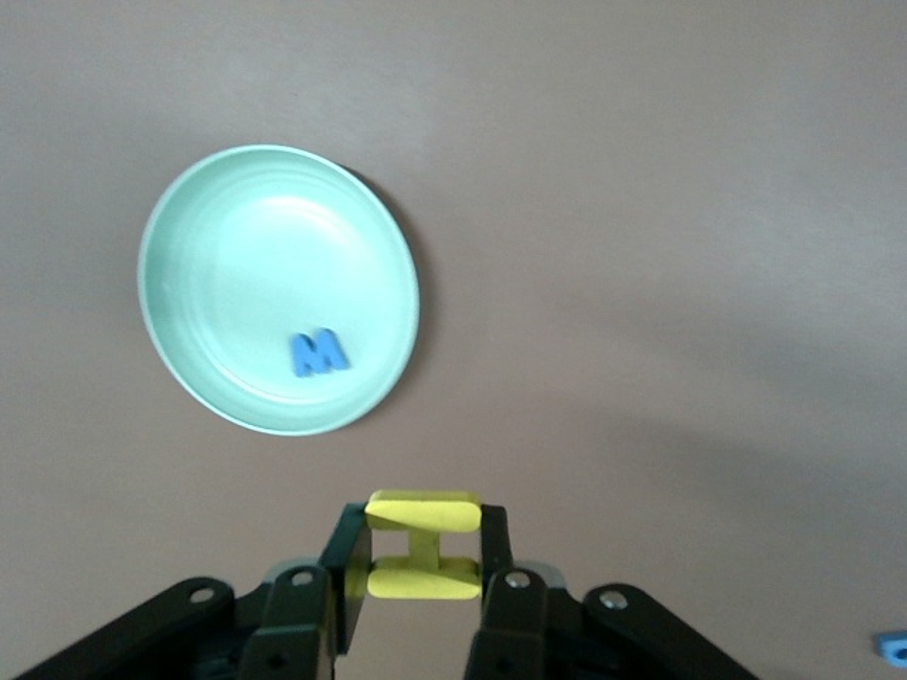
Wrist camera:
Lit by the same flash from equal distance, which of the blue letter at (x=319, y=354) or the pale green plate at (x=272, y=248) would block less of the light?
the blue letter

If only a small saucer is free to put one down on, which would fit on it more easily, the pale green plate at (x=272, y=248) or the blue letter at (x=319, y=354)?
the blue letter

